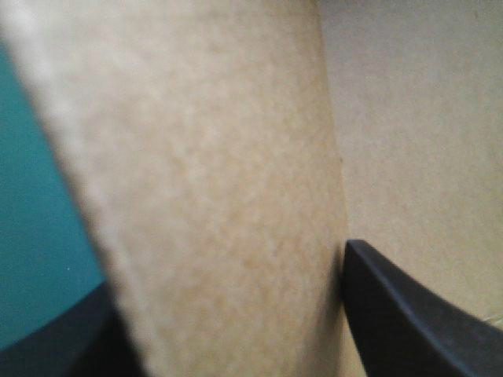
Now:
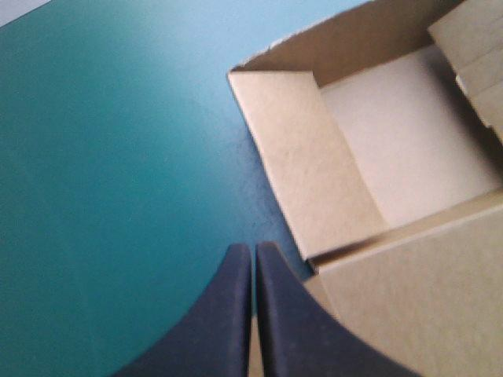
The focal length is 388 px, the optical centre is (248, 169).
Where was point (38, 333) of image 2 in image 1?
out of view
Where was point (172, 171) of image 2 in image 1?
[65, 291]
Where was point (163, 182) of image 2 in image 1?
[47, 303]
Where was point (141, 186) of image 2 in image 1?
[16, 298]
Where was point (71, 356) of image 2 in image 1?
out of view
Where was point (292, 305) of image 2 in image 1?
on the gripper
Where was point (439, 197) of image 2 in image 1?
out of view
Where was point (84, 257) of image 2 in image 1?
out of view
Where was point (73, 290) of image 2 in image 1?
out of view
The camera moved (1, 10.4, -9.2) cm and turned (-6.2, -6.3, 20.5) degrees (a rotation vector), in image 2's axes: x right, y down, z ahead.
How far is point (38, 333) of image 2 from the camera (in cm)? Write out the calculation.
Same point in image 1: out of view, so can't triangulate
Depth: about 41.1 cm
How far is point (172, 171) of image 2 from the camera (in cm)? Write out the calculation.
Same point in image 1: (65, 291)
Lens distortion: small
Corrected for the turn = (65, 291) rotated by (6.2, 6.3, -20.5) degrees = (162, 288)
Disparity in y = 288 - 171 = 117 px
Pixels from centre = 288 - 169 = 119 px
Depth = (focal length * move down - pixels from centre * move ahead) / disparity = (388 * 10.4 - 119 * (-9.2)) / 117 = (4035.2 - (-1094.8)) / 117 = 5130 / 117 = 43.8 cm
